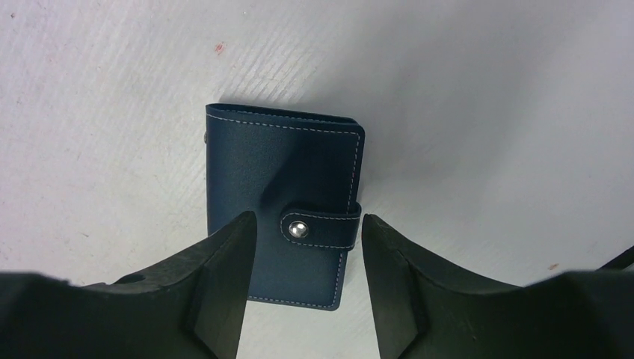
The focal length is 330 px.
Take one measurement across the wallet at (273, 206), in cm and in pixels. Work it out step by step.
Actual size ~ 7.8 cm
Edge pixels: (207, 203), (360, 211)
Size in the image = sqrt((360 - 207)**2 + (211 - 203)**2) = 153 px
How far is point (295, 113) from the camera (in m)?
0.16
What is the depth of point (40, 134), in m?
0.18
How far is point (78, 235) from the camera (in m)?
0.20
